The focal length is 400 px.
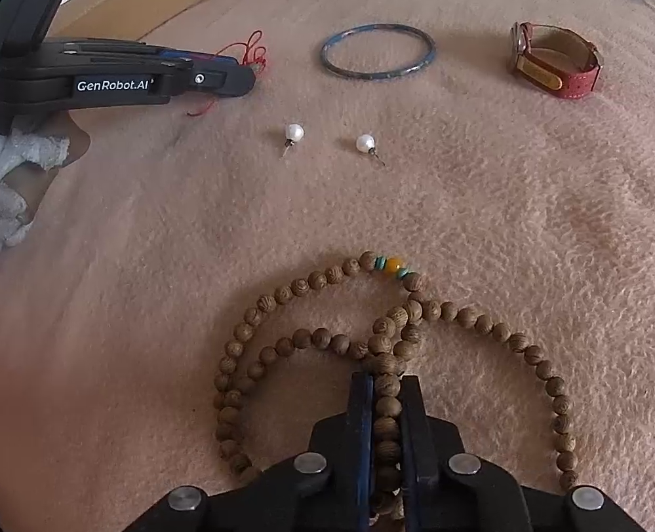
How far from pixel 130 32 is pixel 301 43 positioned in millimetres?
203

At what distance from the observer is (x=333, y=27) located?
253 mm

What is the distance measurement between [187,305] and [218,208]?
0.158 feet

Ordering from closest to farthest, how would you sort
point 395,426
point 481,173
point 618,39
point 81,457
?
point 395,426 < point 81,457 < point 481,173 < point 618,39

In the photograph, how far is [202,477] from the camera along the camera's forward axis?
0.117 metres

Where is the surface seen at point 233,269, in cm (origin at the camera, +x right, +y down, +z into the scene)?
(-3.7, 0.1, 15.6)

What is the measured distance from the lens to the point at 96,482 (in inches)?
4.73

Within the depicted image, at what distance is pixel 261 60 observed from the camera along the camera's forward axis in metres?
0.240

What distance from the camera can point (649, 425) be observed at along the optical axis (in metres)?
0.095

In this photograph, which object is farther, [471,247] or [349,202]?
[349,202]

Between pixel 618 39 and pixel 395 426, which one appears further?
pixel 618 39

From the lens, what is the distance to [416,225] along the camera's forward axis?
6.00 inches

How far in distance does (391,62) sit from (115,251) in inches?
7.15

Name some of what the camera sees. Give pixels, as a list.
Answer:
- wooden bead necklace (322, 276)

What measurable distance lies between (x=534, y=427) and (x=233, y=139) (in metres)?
0.186

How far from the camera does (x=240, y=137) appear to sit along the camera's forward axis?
199 millimetres

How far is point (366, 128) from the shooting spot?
18.6cm

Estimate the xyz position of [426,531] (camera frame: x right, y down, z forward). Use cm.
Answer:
(1.6, 4.7, 5.8)
